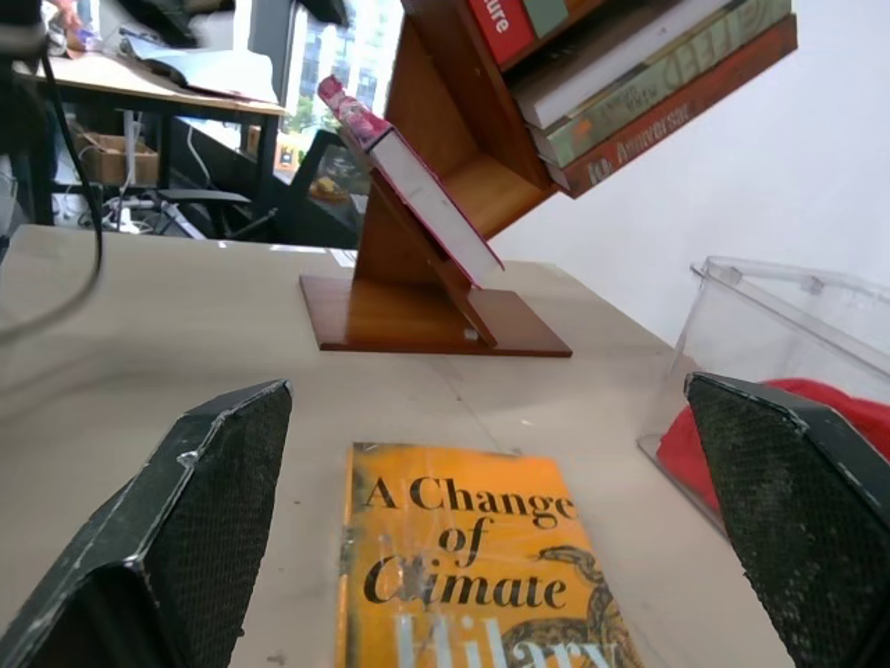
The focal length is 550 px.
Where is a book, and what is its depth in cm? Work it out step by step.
Location: (470, 564)
Edge pixels: (341, 555), (595, 555)
Size in pixels = 595 - 341 = 254 px
Physical size ~ 15.3 cm
Distance from the camera = focal length * physical size / size in pixels = 550 * 15.3 / 254 = 33.1 cm
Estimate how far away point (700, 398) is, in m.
0.096
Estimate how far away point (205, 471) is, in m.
0.069
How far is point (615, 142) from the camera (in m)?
0.477
